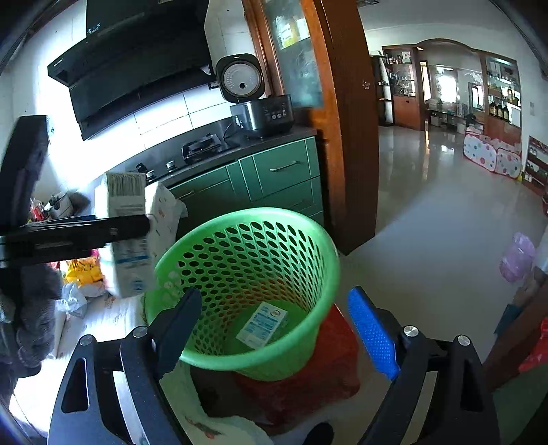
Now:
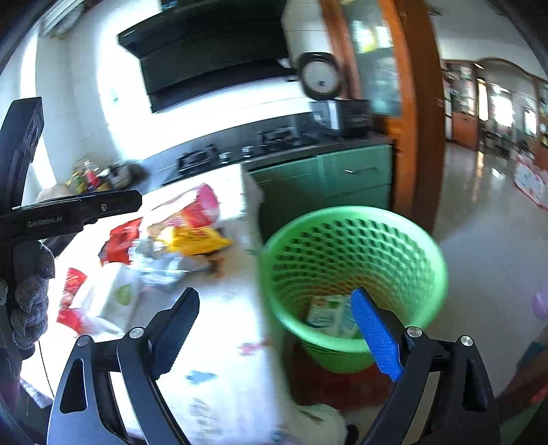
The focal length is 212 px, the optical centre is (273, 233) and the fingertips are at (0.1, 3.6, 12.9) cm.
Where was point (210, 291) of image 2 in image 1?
[105, 314]
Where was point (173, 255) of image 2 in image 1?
[70, 284]
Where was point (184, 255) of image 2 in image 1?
[80, 284]
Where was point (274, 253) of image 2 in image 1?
[166, 270]
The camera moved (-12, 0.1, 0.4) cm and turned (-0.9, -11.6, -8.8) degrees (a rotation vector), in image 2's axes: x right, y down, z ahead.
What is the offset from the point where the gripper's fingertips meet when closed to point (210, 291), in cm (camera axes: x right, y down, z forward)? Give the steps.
Match in image 1: (105, 314)
Lens distortion: too large to triangulate
Depth ≈ 25.3 cm
Right of the camera ≈ -8.0 cm
Down from the camera ≈ 7.5 cm
Offset = (right, down, depth) − fingertips = (-8.0, 7.5, 25.3) − (0.1, 3.6, 12.9) = (-8.1, 3.9, 12.4) cm
Between the fingers? no
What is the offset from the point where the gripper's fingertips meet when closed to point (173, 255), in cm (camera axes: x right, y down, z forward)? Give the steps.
Match in image 1: (70, 284)
Lens distortion: too large to triangulate
Depth ≈ 22.4 cm
Right of the camera ≈ -11.5 cm
Down from the camera ≈ 2.6 cm
Offset = (right, down, depth) − fingertips = (-11.5, 2.6, 22.4) − (0.1, 3.6, 12.9) = (-11.6, -1.0, 9.5) cm
Between the fingers? no
